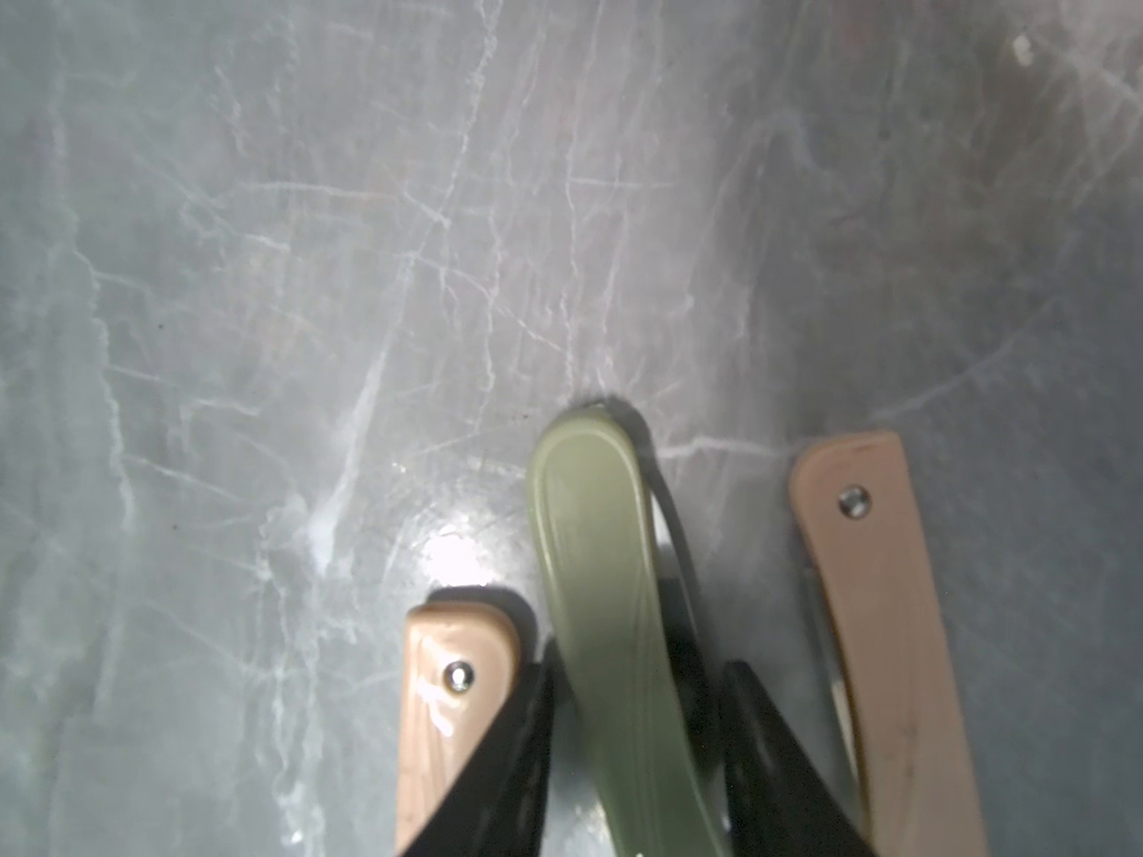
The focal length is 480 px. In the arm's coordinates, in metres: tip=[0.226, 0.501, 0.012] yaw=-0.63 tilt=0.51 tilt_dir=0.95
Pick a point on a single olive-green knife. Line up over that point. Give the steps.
Single olive-green knife: pixel (605, 592)
Where the gripper would land: (623, 691)
Gap right in the picture ≈ -0.003 m
Gap up in the picture ≈ 0.020 m
Picture right, in the arm's axes = (cos(yaw), sin(yaw)) = (cos(-0.63), sin(-0.63)) = (0.808, -0.589)
Picture up, in the arm's axes = (-sin(yaw), cos(yaw)) = (0.589, 0.808)
Move = gap right * picture right + gap up * picture up = -0.003 * (0.808, -0.589) + 0.020 * (0.589, 0.808) = (0.009, 0.018) m
Goal = tip + move = (0.226, 0.501) + (0.009, 0.018) = (0.235, 0.519) m
Length of the move = sqrt(0.009^2 + 0.018^2) = 0.02012 m
Lined up before the move (within 0.02 m)? 0.02012 >= 0.02, so no
